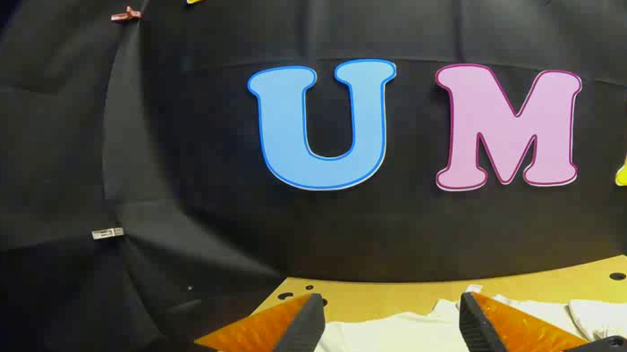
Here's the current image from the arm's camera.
For the bench seen at (377, 302) versus point (516, 171), closer to the camera is point (516, 171).
Ranking point (259, 149) and point (481, 168) by depth, the farther comes out as point (259, 149).
Seen from the camera, point (291, 192) lies at a depth of 694 millimetres.
The picture puts point (254, 37) at a depth of 628 millimetres.
The distance of point (259, 149) from the bench seen at (377, 302) is about 506 millimetres.
The real-world distance between point (220, 227) and point (481, 168) is approximately 697 millimetres.
